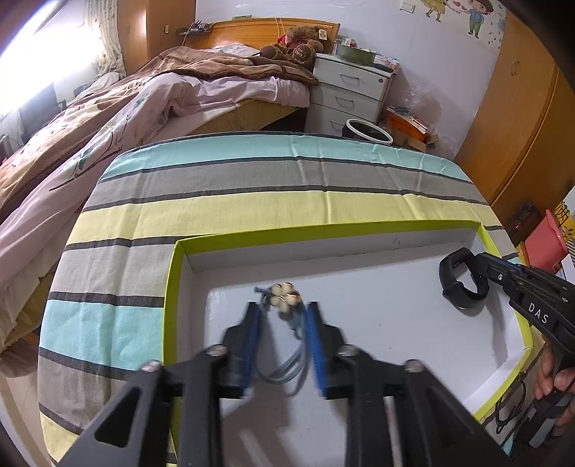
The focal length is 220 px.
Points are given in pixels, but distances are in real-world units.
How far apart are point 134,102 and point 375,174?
0.58 meters

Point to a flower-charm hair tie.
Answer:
(283, 298)

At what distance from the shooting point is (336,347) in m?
0.08

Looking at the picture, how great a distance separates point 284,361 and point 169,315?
0.220ft

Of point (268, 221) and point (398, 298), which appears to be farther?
point (268, 221)

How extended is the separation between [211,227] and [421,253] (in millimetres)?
178

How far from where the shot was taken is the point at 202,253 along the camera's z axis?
0.420 feet

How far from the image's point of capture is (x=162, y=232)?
15.9 centimetres

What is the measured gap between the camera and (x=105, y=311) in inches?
4.42

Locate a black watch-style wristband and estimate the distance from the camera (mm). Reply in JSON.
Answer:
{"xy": [461, 283], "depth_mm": 133}

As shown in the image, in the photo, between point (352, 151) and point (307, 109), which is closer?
point (352, 151)

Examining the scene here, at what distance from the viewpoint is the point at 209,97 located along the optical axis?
0.58 metres

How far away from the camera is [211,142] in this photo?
0.23 m

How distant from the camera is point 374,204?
0.20 metres

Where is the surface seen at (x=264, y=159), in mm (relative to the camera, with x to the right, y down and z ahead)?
(-22, -99, 222)

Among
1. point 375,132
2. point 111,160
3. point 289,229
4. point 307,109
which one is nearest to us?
point 289,229

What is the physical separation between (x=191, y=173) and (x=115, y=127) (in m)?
0.38

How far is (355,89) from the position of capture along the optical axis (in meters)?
0.85

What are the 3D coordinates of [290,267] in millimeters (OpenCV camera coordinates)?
(4, 11, 147)
